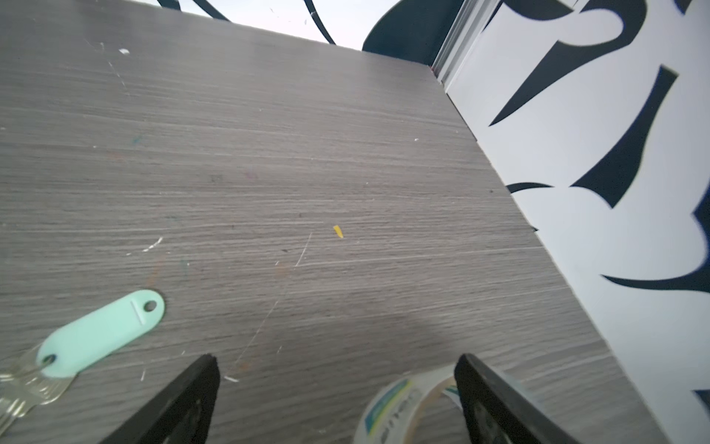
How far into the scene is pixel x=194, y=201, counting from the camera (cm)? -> About 18 centimetres.
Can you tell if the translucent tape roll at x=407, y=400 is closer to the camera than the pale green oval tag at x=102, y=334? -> Yes.
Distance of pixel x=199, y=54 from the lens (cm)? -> About 28 centimetres.
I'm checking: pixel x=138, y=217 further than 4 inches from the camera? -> Yes.
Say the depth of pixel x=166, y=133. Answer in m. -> About 0.20 metres.
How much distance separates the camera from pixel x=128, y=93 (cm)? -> About 22 centimetres.
